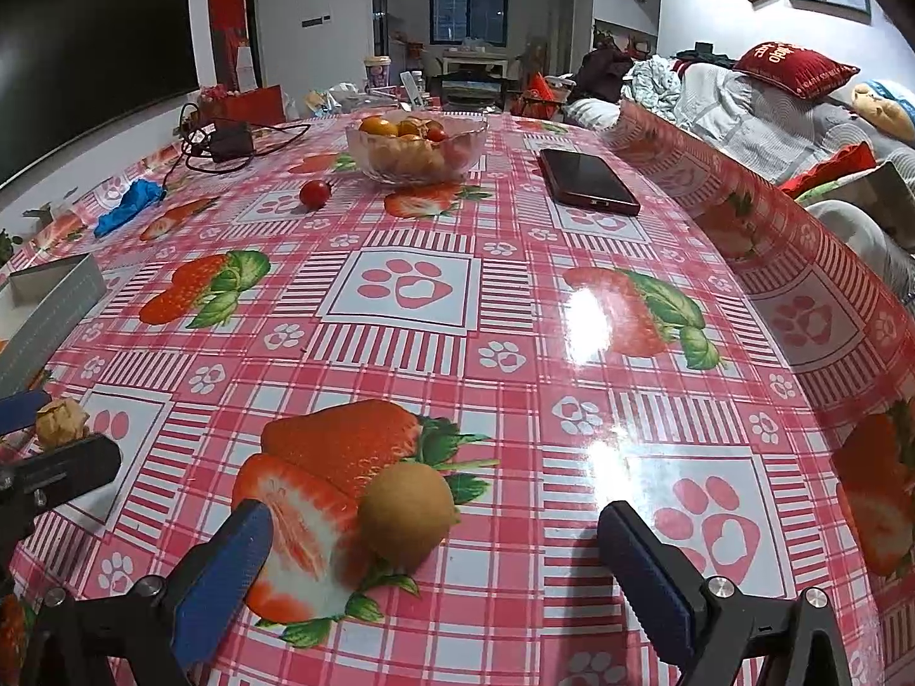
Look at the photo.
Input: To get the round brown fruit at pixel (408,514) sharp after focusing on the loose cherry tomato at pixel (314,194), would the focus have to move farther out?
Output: no
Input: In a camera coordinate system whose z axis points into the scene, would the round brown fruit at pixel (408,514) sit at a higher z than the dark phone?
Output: no
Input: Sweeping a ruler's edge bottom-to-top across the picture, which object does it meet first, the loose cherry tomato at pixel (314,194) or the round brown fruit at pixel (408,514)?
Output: the round brown fruit
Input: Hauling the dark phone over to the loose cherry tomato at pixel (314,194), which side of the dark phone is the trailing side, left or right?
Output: right
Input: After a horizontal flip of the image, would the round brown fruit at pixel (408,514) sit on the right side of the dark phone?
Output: yes
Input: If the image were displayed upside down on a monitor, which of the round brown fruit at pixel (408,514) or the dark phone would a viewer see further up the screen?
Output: the round brown fruit
